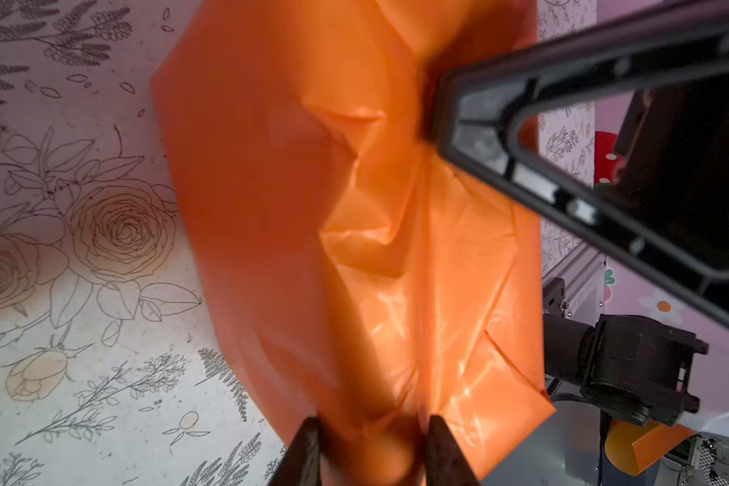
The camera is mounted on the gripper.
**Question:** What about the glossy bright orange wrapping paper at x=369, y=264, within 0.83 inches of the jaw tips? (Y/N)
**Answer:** N

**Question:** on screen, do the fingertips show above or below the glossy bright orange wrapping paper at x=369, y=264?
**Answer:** below

